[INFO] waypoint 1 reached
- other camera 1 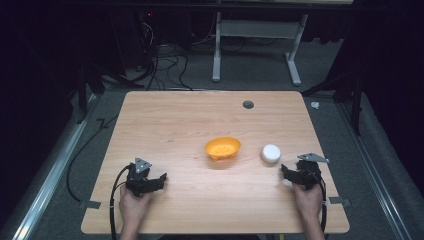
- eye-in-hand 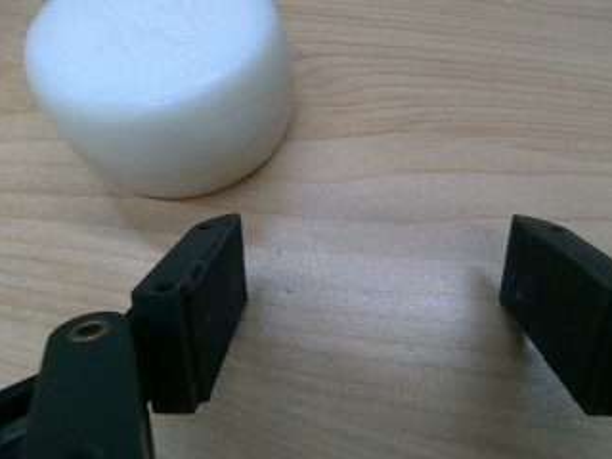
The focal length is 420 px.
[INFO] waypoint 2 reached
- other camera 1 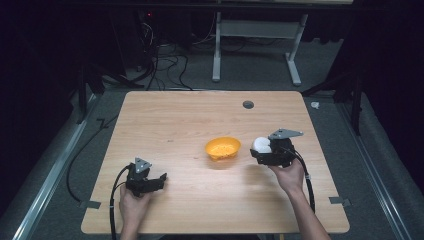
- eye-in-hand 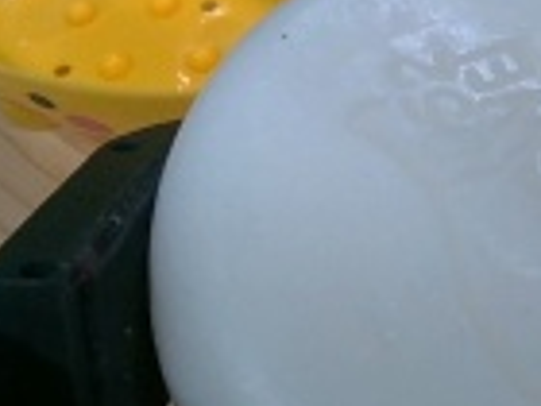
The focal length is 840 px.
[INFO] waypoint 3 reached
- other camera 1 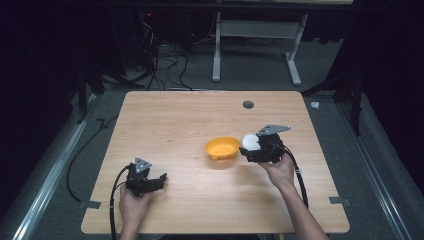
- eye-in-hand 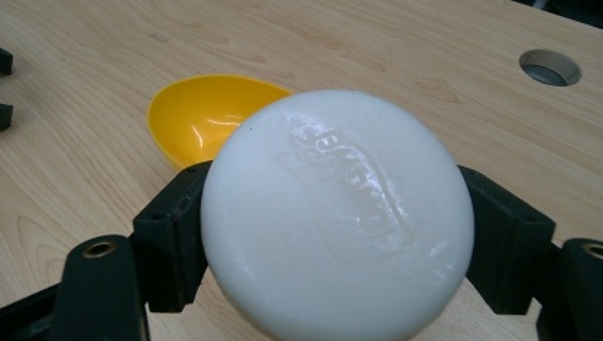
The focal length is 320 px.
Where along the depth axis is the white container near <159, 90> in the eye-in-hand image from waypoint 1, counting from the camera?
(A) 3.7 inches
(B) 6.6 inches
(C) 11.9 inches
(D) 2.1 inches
A
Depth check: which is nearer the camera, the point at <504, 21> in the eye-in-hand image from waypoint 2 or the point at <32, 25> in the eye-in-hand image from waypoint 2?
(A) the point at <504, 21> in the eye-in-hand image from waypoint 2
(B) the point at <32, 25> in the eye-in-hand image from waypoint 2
A
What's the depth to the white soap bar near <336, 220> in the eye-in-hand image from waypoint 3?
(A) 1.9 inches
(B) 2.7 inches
B
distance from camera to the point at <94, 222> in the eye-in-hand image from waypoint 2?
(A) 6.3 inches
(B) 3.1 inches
B
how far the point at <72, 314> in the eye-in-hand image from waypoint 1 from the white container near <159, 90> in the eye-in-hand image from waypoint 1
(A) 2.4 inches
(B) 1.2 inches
A
